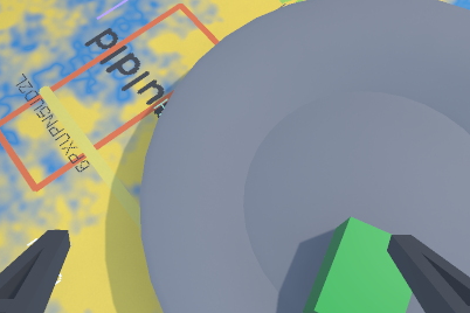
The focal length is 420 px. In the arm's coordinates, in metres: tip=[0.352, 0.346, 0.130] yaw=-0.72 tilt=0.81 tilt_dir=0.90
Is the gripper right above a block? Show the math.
Block: at (360, 286)
Spot straight below the gripper: (223, 269)
Offset right in the image ≈ 0.047 m
Offset up in the image ≈ -0.008 m
Image right, in the arm's axes = (cos(yaw), sin(yaw)) = (cos(-0.72), sin(-0.72)) = (0.752, -0.659)
Image up, in the arm's axes = (-sin(yaw), cos(yaw)) = (0.659, 0.752)
Move = offset right * image right + offset up * image up = 0.047 * (0.752, -0.659) + (-0.008) * (0.659, 0.752) = (0.030, -0.037) m
Target = tip + move = (0.352, 0.346) + (0.030, -0.037) = (0.382, 0.309) m
Length of the move = sqrt(0.030^2 + (-0.037)^2) = 0.048 m
Lined up (within 0.02 m)? 0.048 >= 0.02, so no
